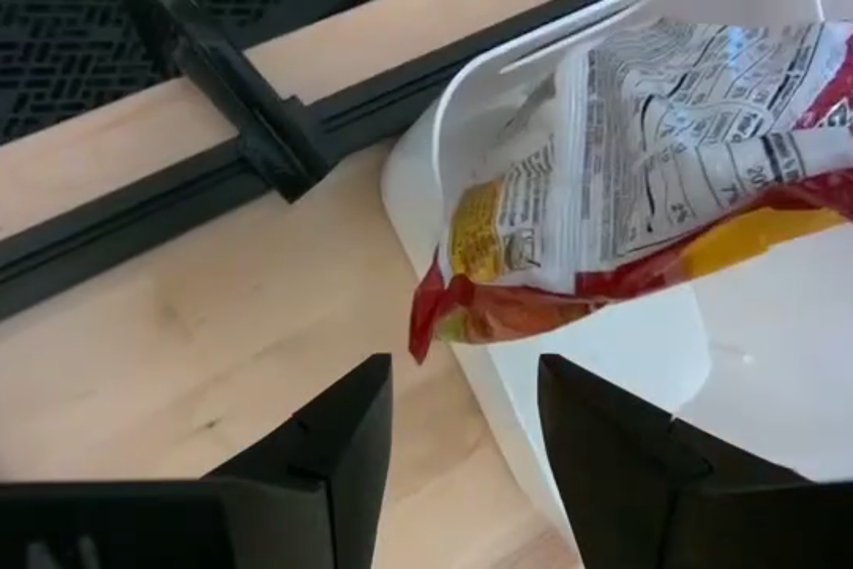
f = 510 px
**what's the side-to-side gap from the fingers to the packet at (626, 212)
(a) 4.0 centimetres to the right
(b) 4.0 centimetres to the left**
a

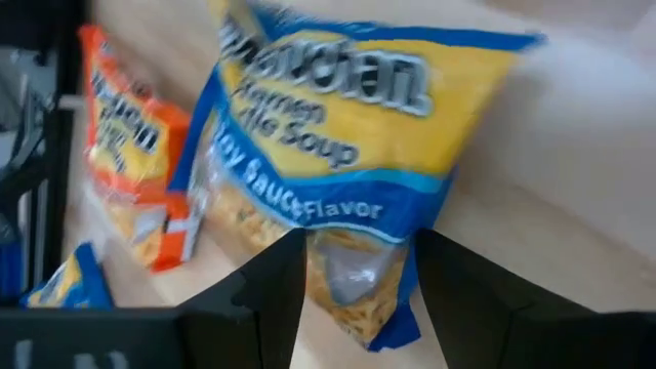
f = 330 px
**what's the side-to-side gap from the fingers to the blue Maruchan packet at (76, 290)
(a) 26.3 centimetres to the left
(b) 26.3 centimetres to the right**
a

